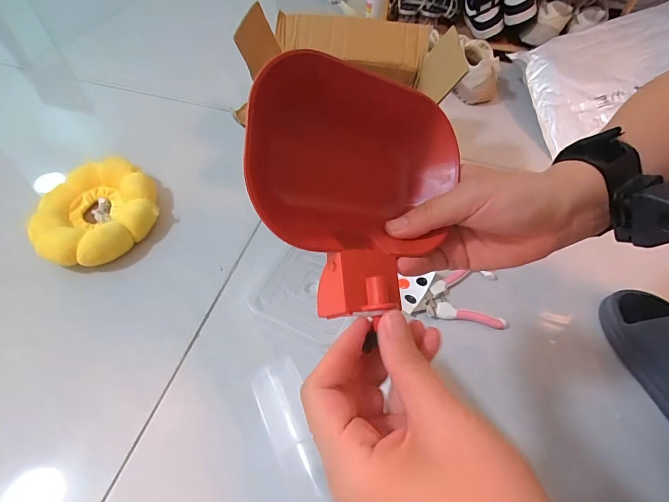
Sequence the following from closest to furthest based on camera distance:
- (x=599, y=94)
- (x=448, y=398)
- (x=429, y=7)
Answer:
(x=448, y=398) < (x=599, y=94) < (x=429, y=7)

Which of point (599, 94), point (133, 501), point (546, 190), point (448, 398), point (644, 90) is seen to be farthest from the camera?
point (599, 94)

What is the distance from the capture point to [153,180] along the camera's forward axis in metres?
0.660

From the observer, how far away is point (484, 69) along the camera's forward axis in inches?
32.44

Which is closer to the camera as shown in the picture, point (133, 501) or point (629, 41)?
point (133, 501)

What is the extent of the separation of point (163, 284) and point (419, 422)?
20.55 inches

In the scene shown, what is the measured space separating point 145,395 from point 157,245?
10.16 inches

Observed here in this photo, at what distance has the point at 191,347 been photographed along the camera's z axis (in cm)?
50.0

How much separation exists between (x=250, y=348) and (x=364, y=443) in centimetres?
37.3

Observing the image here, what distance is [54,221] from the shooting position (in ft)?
1.878

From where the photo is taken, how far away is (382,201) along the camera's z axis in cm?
24.2

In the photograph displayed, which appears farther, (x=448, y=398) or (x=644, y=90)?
(x=644, y=90)

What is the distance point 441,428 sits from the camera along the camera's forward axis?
0.461 feet

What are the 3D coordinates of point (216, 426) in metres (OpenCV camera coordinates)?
(-0.145, 0.216, 0.437)

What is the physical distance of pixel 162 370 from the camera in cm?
47.8

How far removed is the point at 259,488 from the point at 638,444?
464 mm

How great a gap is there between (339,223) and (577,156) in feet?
0.562

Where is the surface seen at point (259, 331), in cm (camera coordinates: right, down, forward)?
(-10.5, 11.2, 49.7)

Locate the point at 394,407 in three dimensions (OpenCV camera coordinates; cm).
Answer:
(3.1, 8.1, 18.4)

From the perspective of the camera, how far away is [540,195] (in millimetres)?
215

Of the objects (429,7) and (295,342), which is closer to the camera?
(295,342)

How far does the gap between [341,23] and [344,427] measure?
0.697 metres

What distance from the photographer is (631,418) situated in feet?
1.494
